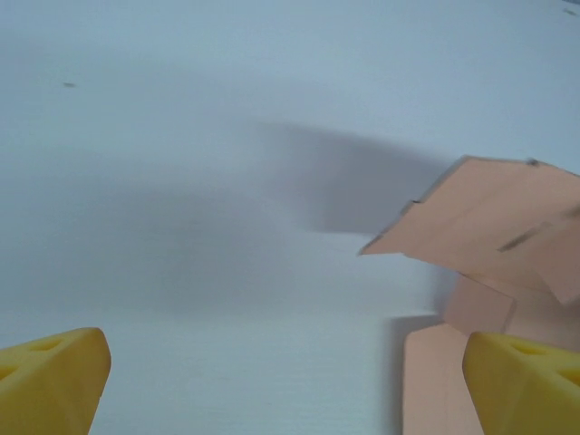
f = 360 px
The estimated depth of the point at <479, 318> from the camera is 254mm.
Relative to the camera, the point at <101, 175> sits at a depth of 235mm.
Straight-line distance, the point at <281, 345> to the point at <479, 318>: 145mm.
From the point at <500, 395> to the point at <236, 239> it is 186mm.
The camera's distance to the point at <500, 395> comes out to 80mm.
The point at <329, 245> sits 262mm from the camera.
